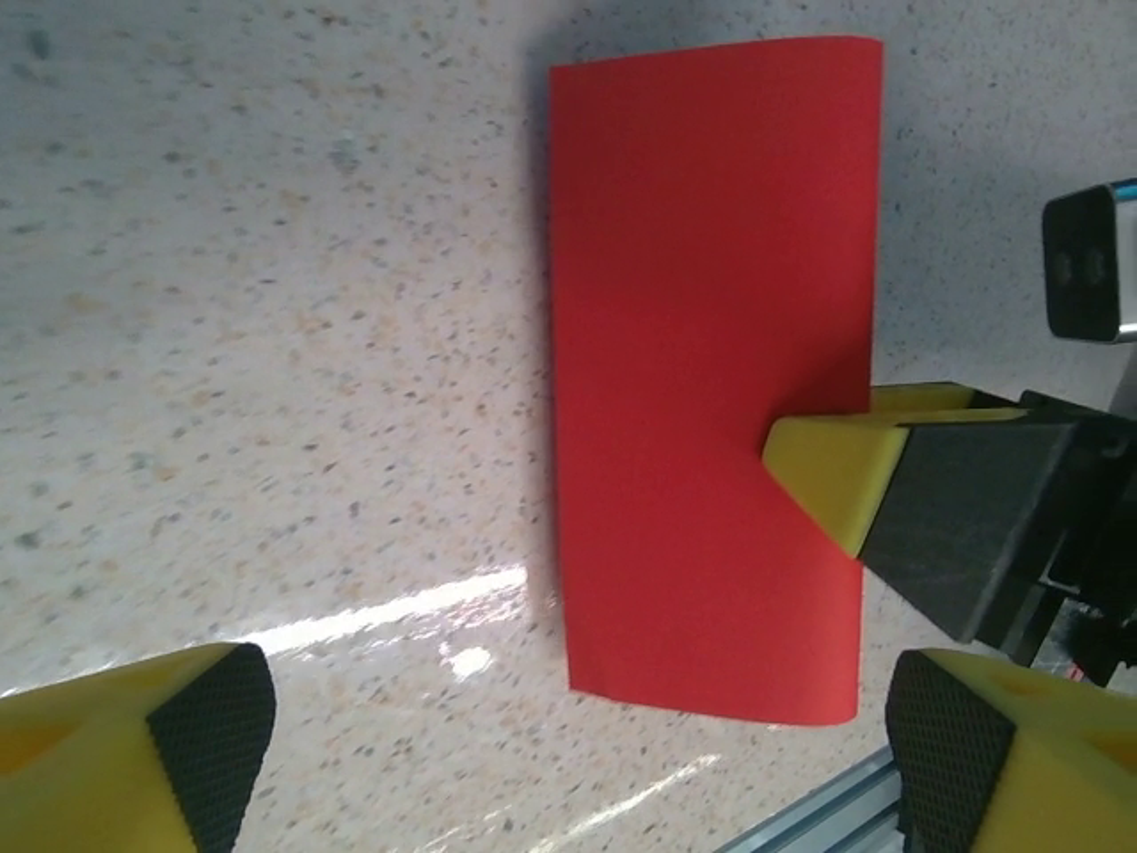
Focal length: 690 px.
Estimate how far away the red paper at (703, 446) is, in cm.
20.2
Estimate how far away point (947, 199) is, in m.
0.341
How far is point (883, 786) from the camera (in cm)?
39.1
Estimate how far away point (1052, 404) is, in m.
0.199
